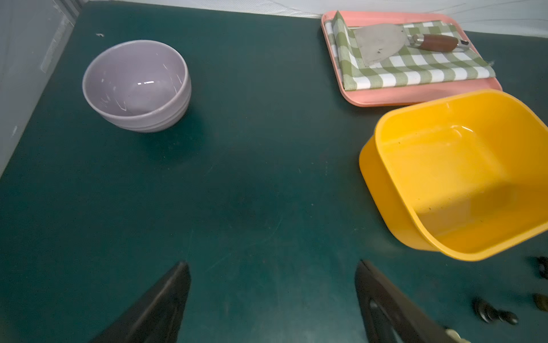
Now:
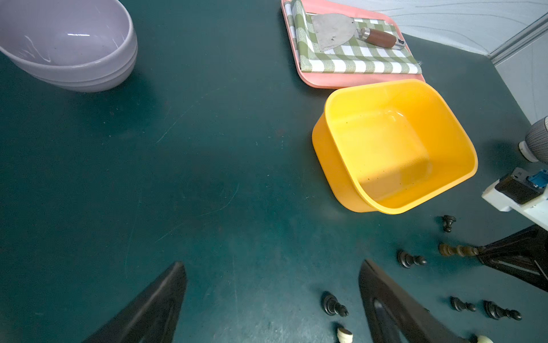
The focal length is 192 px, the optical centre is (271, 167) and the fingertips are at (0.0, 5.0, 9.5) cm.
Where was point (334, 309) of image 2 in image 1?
out of view
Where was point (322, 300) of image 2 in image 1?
out of view
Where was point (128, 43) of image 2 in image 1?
[185, 87]
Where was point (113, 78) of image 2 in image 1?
[173, 119]
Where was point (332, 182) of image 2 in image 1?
[385, 213]
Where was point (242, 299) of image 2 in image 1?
[288, 338]
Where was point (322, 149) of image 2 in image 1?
[371, 176]
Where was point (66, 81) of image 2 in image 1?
[137, 127]
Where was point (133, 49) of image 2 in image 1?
[188, 91]
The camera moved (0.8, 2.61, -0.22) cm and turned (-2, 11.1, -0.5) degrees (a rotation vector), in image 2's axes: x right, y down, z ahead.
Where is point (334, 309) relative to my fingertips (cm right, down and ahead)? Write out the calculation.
Same point in image 1: out of view, so can't triangulate
Depth ≈ 21.1 cm
Right of the camera ≈ 6.9 cm
Down from the camera ≈ 14.6 cm
From the fingertips = (right, down, depth) - fingertips = (6.9, 14.6, 21.1) - (0.0, 5.0, 9.5) = (6.9, 9.6, 11.6) cm
Would closing now pinch that exact spot? no
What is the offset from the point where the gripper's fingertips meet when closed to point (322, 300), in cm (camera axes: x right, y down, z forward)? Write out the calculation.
Same point in image 1: out of view, so can't triangulate
Depth ≈ 22.2 cm
Right of the camera ≈ 5.9 cm
Down from the camera ≈ 14.4 cm
From the fingertips = (right, down, depth) - fingertips = (5.9, 14.4, 22.2) - (0.0, 5.0, 9.5) = (5.9, 9.4, 12.7) cm
Would closing now pinch that exact spot? no
